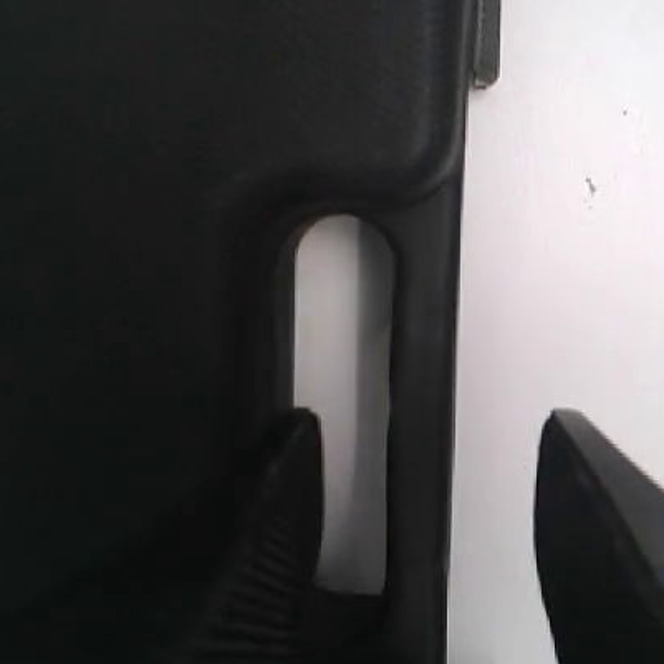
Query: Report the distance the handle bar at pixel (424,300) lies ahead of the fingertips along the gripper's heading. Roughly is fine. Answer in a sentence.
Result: The along-axis distance from the fingertips to the handle bar at pixel (424,300) works out to 6 centimetres.
